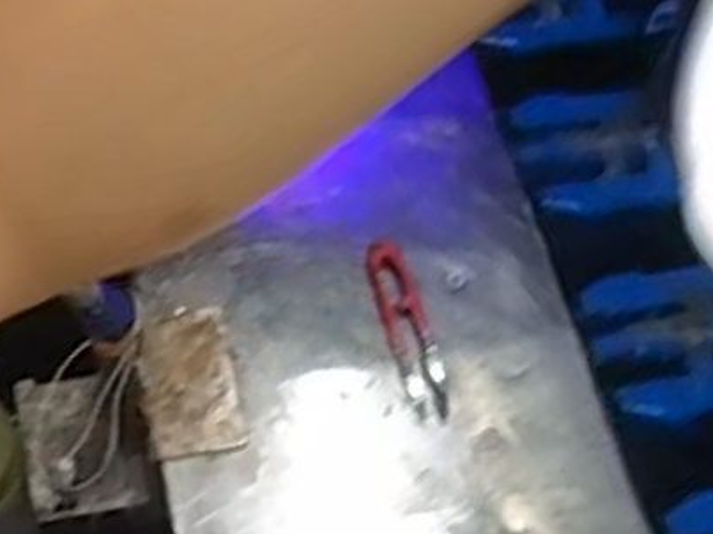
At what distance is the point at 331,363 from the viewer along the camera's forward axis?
25.71 inches

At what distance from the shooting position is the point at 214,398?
2.077 feet

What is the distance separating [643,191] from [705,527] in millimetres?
213

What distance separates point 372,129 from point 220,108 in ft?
1.38

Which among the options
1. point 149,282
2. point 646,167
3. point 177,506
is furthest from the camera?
point 646,167

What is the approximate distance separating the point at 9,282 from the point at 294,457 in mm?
317

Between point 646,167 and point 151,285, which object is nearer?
point 151,285

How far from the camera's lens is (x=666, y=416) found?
68.9 cm

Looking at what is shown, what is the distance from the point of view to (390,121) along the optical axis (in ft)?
2.41

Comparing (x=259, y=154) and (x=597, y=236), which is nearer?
(x=259, y=154)

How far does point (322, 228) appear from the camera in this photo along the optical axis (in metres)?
0.69

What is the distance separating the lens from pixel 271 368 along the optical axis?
2.129 ft

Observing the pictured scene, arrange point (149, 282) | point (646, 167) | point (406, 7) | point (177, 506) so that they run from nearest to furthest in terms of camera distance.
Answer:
point (406, 7), point (177, 506), point (149, 282), point (646, 167)

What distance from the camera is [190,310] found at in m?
0.66

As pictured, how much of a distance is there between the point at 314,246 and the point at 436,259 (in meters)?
0.07

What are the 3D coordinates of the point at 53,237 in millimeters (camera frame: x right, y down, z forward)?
(-81, -8, 318)

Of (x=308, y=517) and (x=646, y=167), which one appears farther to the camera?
(x=646, y=167)

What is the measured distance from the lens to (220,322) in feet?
2.17

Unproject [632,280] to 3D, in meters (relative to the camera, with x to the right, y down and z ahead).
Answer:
(0.163, 0.008, 0.735)

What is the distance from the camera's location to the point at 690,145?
248 mm

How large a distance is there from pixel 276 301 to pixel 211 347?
0.05m

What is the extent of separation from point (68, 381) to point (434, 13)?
456 millimetres

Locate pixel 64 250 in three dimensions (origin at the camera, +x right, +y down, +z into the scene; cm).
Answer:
(-7.9, -0.5, 32.2)
